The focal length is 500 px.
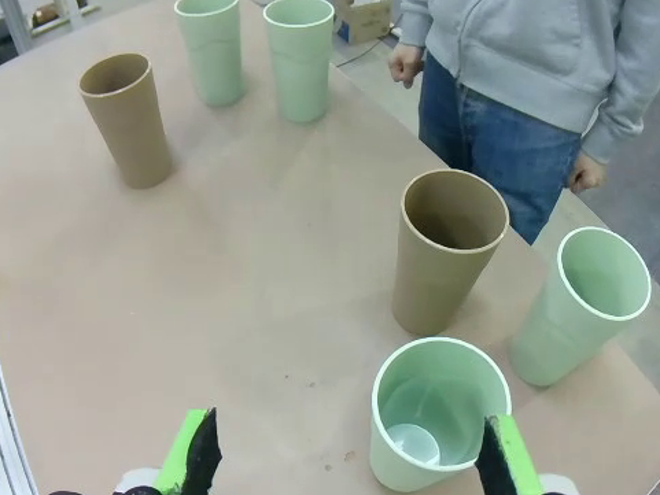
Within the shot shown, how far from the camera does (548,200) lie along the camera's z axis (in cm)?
79.5

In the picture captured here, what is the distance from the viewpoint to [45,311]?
0.500m

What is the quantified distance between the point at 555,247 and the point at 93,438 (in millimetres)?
1707

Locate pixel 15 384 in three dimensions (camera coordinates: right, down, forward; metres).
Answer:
(-0.343, 0.147, 0.446)

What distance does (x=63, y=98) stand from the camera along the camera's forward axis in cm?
74.2

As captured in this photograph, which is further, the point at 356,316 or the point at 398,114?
the point at 398,114

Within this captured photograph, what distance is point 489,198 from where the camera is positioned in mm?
395

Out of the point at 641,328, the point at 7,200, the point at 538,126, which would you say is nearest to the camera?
the point at 7,200

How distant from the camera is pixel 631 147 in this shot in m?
2.096

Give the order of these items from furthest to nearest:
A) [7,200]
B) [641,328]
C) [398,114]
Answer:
[398,114] > [641,328] > [7,200]

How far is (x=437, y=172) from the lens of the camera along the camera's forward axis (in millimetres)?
403

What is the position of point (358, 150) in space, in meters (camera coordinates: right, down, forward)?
(0.039, -0.131, 0.652)

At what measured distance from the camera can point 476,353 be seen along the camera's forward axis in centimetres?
30.6

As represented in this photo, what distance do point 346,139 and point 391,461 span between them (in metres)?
0.463

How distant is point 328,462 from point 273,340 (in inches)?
5.35

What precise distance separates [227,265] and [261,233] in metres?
0.057

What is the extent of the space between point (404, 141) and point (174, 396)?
440 mm

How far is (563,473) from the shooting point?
0.400m

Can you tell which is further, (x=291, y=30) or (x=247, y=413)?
(x=291, y=30)

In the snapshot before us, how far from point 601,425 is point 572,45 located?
1.514 feet

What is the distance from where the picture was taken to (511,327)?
49.6 cm

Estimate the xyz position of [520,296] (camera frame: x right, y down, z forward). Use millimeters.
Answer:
(212, 53, 517)

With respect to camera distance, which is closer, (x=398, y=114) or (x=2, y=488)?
(x=2, y=488)
